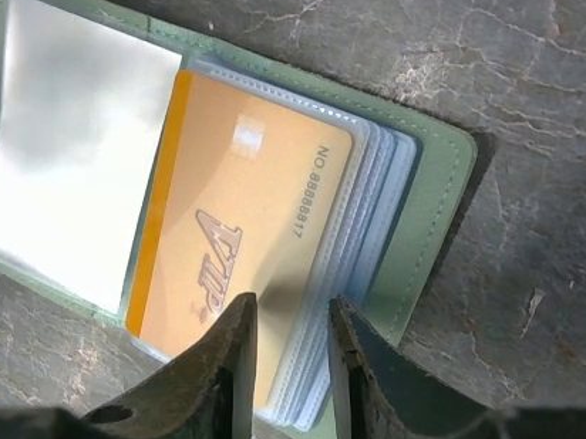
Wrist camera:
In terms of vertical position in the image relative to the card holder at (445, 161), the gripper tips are further down.
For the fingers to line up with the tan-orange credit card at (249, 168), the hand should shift 1 centimeter to the left.
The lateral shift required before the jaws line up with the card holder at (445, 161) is 4 centimeters to the right.
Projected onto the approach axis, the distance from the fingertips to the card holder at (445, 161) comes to 2 centimeters.
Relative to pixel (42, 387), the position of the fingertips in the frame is higher.
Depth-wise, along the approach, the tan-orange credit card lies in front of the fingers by 3 centimeters.
